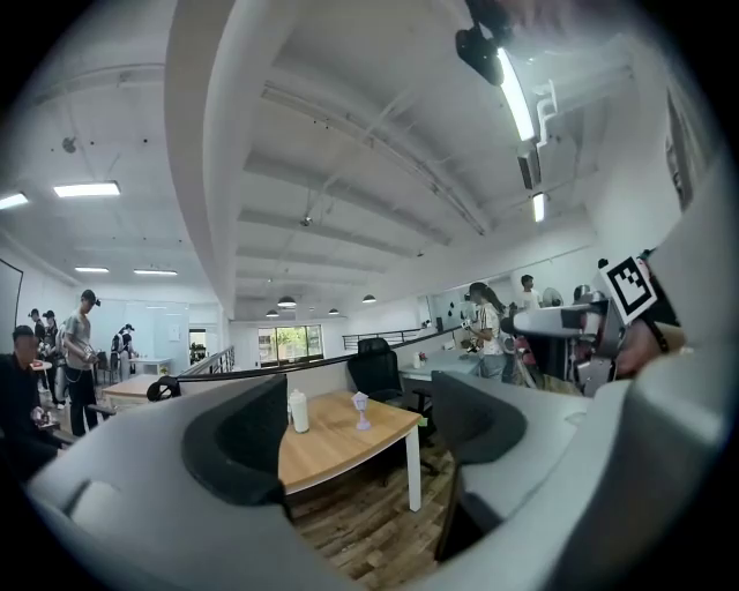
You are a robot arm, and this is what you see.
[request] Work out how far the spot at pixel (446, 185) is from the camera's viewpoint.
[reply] 2.64 m
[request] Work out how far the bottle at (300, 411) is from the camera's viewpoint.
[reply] 0.74 m
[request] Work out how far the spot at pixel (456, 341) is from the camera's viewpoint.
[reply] 3.05 m
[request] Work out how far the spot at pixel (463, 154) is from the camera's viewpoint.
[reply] 2.12 m
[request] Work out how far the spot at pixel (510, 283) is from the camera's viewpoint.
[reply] 4.21 m
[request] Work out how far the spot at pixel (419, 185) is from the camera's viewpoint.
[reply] 3.01 m
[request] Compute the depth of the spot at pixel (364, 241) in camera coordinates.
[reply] 5.05 m
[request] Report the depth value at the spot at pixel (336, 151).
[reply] 2.15 m
